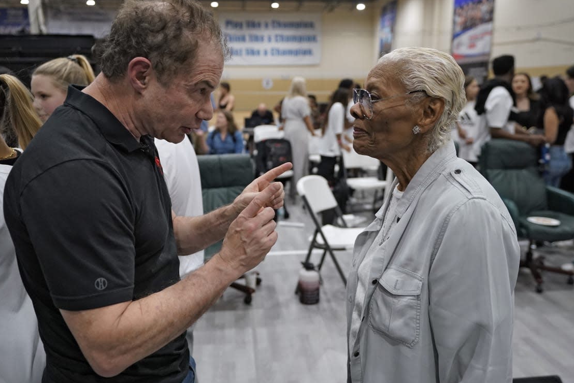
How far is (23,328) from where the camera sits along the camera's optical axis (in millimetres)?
1199

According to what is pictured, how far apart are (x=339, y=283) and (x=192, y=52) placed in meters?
3.16

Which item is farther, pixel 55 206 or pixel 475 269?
pixel 475 269

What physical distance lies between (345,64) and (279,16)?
187cm

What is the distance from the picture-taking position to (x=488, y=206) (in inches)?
41.6

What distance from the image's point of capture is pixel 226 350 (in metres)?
2.78

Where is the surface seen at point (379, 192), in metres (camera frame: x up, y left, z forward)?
(-0.01, -1.62, 7.23)

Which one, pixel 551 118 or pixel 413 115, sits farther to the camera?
pixel 551 118

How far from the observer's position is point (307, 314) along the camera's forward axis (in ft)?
10.5

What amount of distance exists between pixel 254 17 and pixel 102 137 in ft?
30.7

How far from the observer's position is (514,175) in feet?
13.0

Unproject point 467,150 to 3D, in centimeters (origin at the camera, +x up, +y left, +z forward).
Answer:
(47, -204, 468)

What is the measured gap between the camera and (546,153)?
458 cm

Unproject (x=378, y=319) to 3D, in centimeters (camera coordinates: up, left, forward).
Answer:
(-37, -26, 119)

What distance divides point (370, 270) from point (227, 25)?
29.8ft

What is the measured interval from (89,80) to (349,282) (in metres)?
1.65

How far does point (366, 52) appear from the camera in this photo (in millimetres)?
9729

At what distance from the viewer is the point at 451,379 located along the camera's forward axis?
1.11 m

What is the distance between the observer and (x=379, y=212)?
1442 mm

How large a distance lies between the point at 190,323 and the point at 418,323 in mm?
616

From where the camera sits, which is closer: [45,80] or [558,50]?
[45,80]

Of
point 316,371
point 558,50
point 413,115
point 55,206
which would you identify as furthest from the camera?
point 558,50

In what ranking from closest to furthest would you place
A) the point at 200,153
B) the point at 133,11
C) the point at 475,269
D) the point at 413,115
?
the point at 133,11
the point at 475,269
the point at 413,115
the point at 200,153
